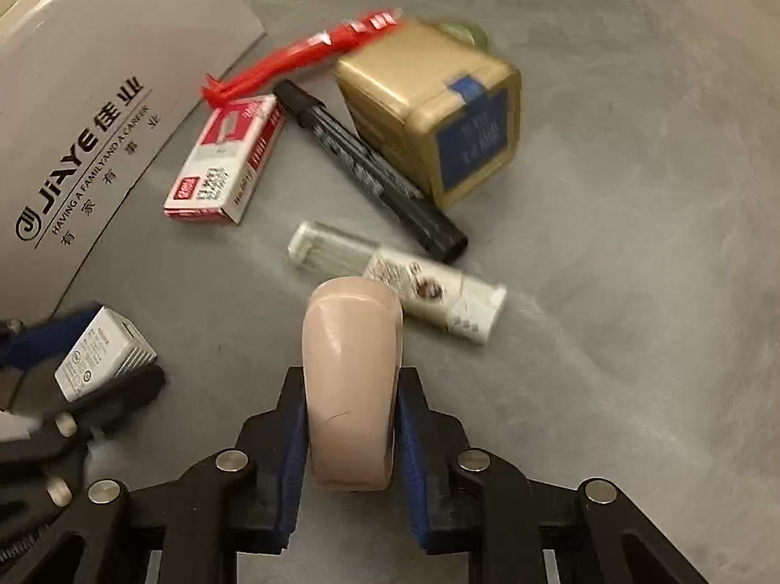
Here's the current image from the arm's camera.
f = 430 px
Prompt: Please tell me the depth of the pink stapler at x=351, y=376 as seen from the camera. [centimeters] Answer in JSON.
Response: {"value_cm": 10.1}

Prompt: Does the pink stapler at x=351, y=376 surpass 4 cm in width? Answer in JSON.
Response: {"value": false}

